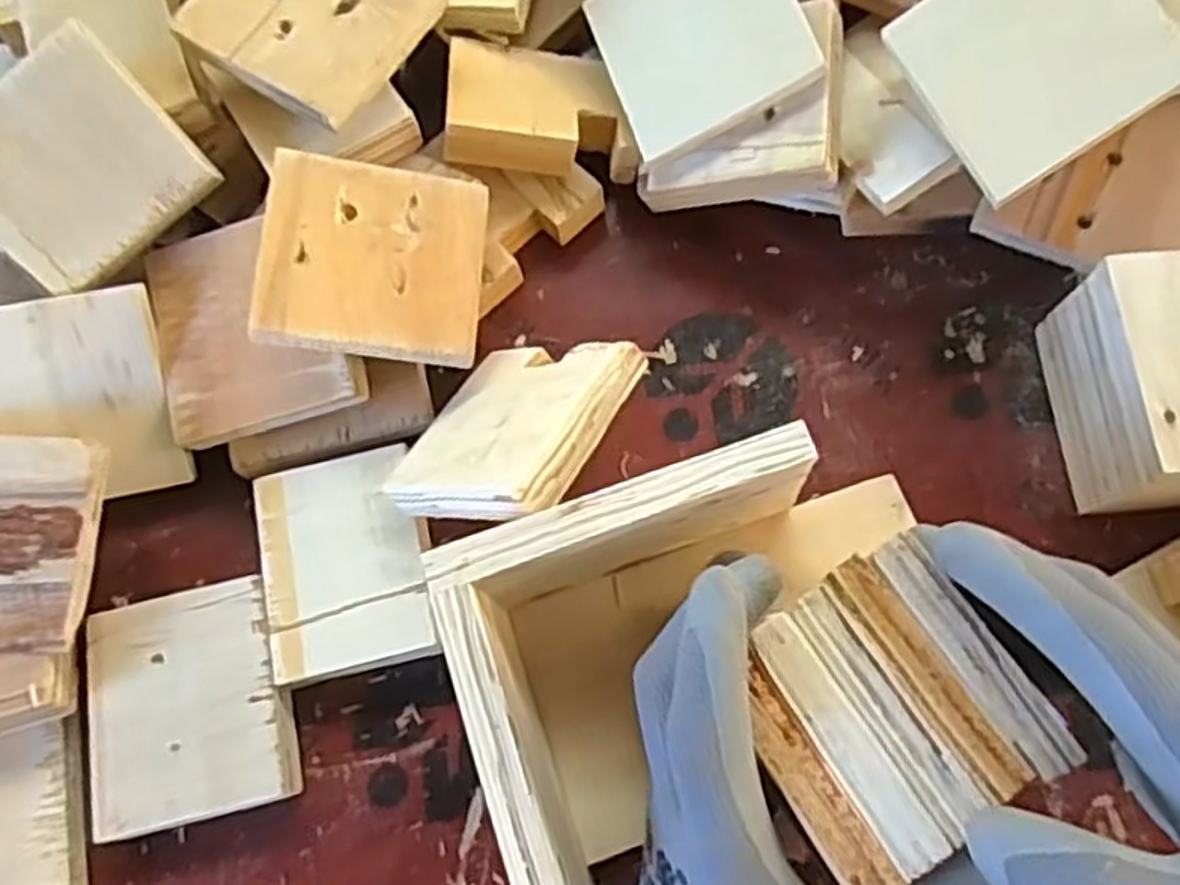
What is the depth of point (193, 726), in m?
0.381
